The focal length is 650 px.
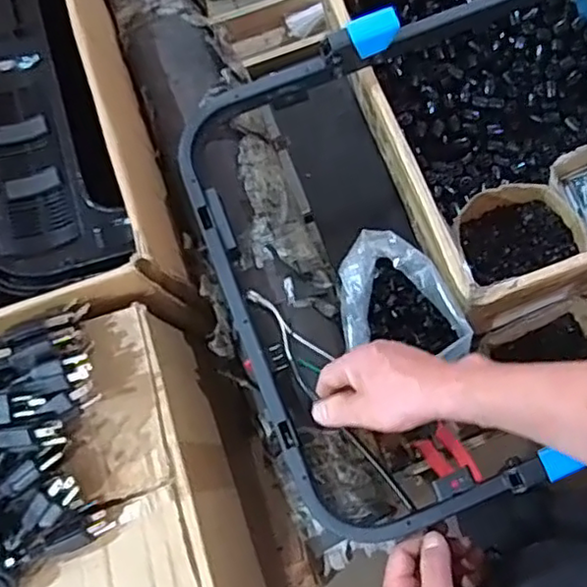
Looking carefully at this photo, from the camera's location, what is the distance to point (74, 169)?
2.567ft

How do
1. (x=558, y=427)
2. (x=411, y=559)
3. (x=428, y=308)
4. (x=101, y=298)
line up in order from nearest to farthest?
(x=558, y=427) < (x=411, y=559) < (x=101, y=298) < (x=428, y=308)

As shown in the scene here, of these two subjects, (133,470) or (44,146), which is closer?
(133,470)

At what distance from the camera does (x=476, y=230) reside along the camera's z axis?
0.824 meters

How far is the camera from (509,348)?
0.842 m

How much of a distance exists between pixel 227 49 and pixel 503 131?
377 mm

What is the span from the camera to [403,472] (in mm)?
812

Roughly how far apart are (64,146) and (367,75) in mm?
348

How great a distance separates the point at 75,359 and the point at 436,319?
370 millimetres

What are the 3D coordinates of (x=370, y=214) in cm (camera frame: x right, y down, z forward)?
(13.0, -12.5, 102.7)

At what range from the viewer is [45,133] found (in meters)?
0.804

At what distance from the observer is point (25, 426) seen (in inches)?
23.35

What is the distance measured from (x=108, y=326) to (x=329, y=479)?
257mm

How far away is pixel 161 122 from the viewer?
2.598 ft

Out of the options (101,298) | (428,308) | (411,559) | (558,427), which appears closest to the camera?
(558,427)

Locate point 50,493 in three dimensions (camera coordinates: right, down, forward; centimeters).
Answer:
(-19.9, 17.2, 61.6)

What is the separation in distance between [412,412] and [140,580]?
0.288m

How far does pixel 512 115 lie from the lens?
866mm

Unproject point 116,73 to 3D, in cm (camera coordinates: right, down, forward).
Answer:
(-18.7, -24.7, 78.7)

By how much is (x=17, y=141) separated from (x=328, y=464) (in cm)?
50.0

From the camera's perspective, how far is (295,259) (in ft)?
2.360

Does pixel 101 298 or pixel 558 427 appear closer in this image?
pixel 558 427

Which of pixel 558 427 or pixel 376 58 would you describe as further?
pixel 376 58
